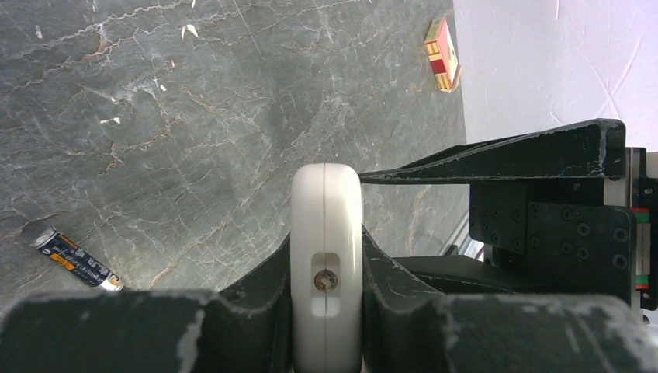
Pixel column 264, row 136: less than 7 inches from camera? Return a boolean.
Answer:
False
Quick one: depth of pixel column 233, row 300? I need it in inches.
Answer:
2.7 inches.
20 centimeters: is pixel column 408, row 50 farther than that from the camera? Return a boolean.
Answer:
True
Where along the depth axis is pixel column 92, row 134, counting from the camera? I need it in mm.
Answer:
156 millimeters.
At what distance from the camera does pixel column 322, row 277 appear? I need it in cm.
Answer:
7.3 centimeters.
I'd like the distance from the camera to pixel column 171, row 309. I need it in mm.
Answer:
40 millimeters.
